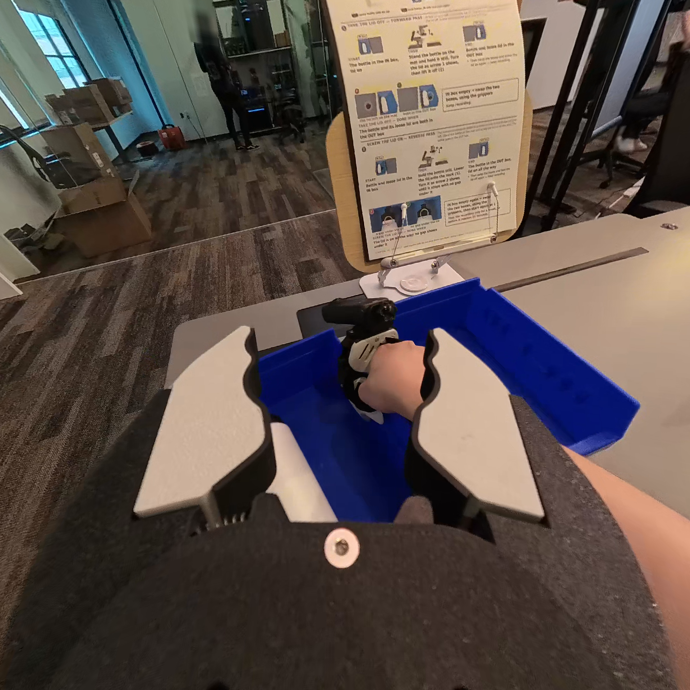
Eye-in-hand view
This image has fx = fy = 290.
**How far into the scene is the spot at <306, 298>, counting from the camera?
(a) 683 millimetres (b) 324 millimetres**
a

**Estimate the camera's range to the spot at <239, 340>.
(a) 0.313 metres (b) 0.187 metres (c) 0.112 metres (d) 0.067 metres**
c

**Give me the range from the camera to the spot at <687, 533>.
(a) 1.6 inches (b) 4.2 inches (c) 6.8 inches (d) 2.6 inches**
c

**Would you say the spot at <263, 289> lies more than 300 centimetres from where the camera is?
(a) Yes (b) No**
b

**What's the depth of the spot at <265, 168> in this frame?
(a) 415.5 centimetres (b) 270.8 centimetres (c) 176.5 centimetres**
a

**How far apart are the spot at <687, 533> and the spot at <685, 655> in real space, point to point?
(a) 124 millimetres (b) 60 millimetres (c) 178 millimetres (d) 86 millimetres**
b

